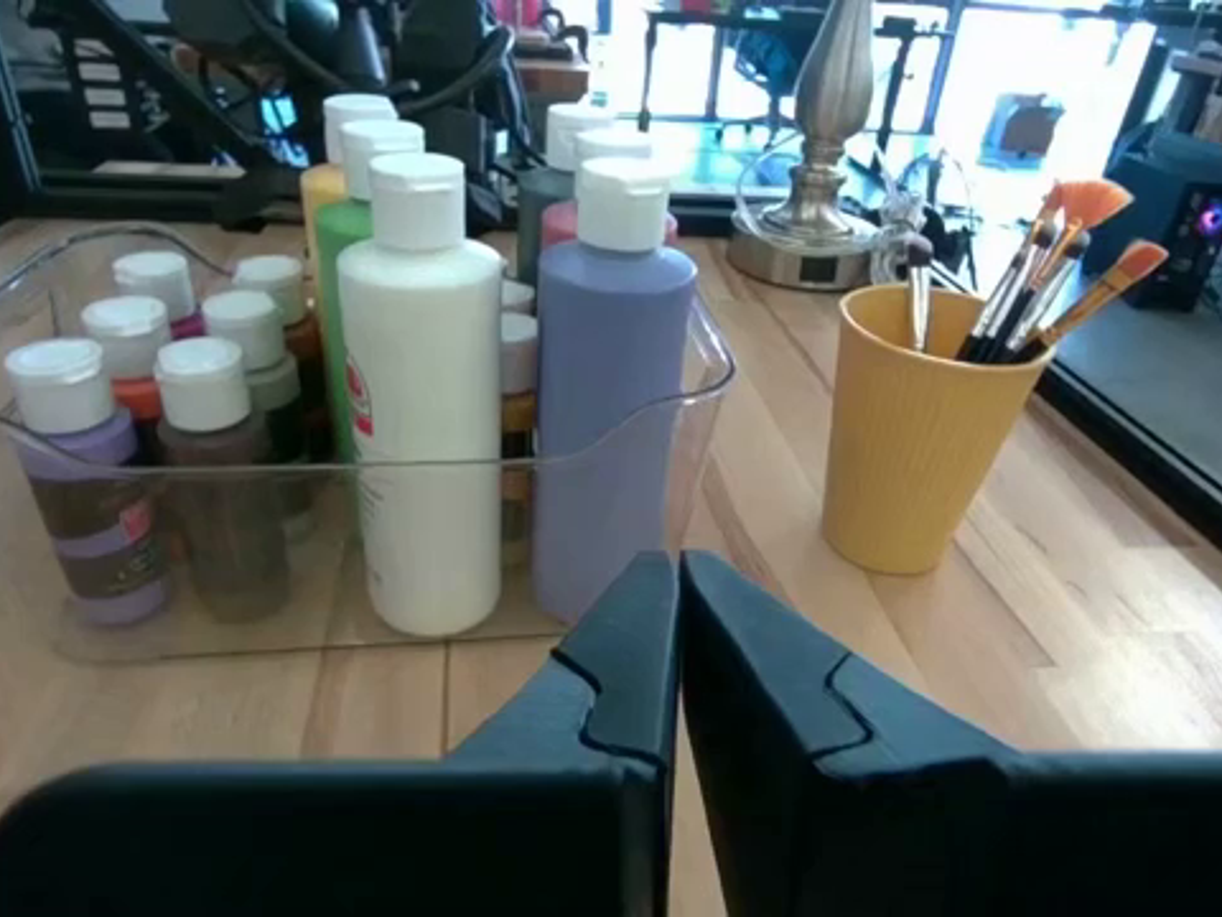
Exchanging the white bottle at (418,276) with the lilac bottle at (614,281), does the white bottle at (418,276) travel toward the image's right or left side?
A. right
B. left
A.
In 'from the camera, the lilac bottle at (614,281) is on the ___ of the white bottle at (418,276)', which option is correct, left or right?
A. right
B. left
A.
